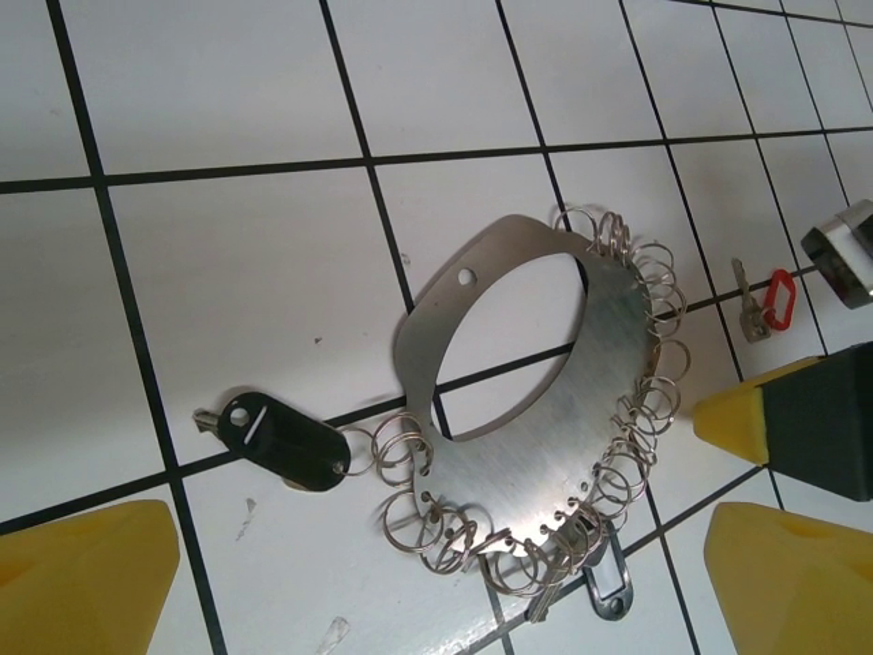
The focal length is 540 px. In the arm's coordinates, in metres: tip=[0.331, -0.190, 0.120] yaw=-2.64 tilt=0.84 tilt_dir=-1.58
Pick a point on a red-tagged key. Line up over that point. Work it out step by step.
Red-tagged key: pixel (774, 299)
Going straight down, the gripper lands at: (287, 496)
Offset right in the image: about 0.297 m
Offset up in the image: about 0.113 m
Image right, in the arm's axes = (cos(yaw), sin(yaw)) = (cos(-2.64), sin(-2.64)) = (-0.877, -0.481)
Image up, in the arm's axes = (-sin(yaw), cos(yaw)) = (0.481, -0.877)
Move = offset right * image right + offset up * image up = 0.297 * (-0.877, -0.481) + 0.113 * (0.481, -0.877) = (-0.206, -0.242) m
Target = tip + move = (0.331, -0.190) + (-0.206, -0.242) = (0.125, -0.432) m
Length of the move = sqrt((-0.206)^2 + (-0.242)^2) = 0.318 m
Lined up before the move (within 0.02 m)? 0.318 >= 0.02, so no
